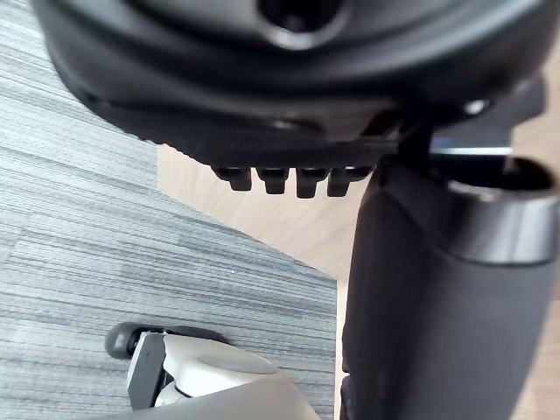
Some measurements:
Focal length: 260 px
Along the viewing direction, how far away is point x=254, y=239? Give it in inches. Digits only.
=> 22.7
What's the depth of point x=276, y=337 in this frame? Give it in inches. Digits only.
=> 20.7
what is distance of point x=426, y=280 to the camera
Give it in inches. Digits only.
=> 1.7
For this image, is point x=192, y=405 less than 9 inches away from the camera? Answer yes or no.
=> Yes
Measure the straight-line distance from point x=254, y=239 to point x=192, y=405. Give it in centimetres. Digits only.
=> 48.0
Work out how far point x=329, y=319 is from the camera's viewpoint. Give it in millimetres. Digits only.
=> 586
